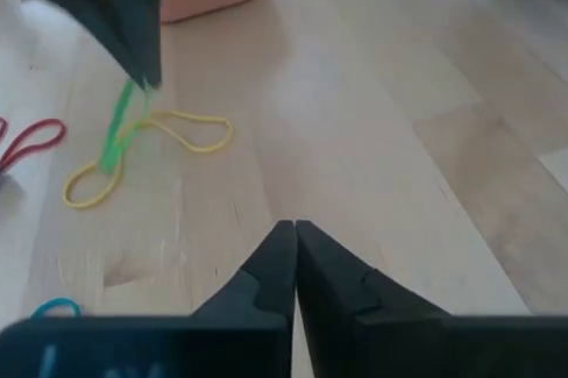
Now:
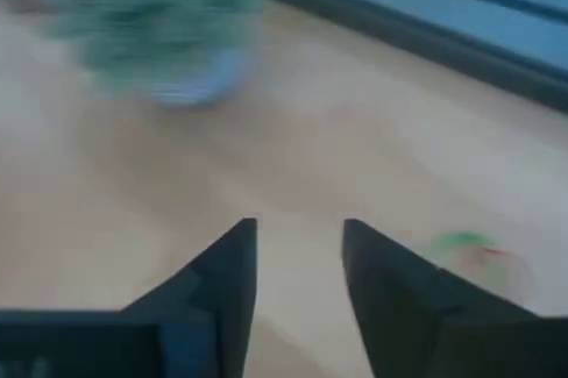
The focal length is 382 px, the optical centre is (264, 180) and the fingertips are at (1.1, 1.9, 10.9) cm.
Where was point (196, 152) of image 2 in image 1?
[544, 25]
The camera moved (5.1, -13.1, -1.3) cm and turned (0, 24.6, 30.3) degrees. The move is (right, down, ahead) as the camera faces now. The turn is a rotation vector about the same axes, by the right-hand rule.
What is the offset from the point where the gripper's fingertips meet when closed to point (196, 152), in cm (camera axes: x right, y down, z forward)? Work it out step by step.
Match in image 1: (544, 25)
Lens distortion: small
Without the rotation = (544, 25) rotated by (0, -24.6, -30.3) degrees = (255, -18)
Shift in y = -18 - 152 = -170 px
Pixels from centre = -18 - 180 = -198 px
Depth = (focal length * move down - pixels from centre * move ahead) / shift = (382 * (-13.1) - (-198) * (-1.3)) / (-170) = (-5004.2 - 257.4) / (-170) = -5261.6 / (-170) = 31.0 cm
Right of the camera = (x - centre x) * depth / focal length = (196 - 264) * 31.0 / 382 = -5.5 cm
Down from the camera = (y - centre y) * depth / focal length = (152 - 180) * 31.0 / 382 = -2.3 cm
From the fingertips = (right, down, depth) - fingertips = (-5.5, -2.3, 31.0) - (1.1, 1.9, 10.9) = (-6.6, -4.2, 20.1) cm
Between the fingers? no
